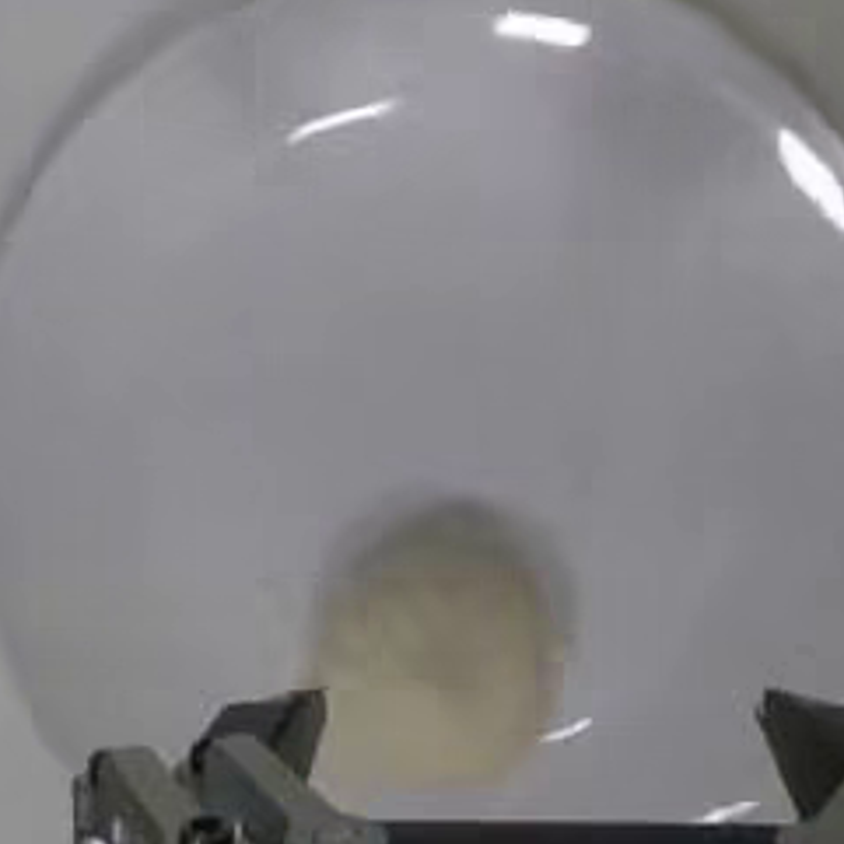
Does the bun seen at (443, 646) fit in 1.8 inches of space side to side? Reply YES or NO. -> NO
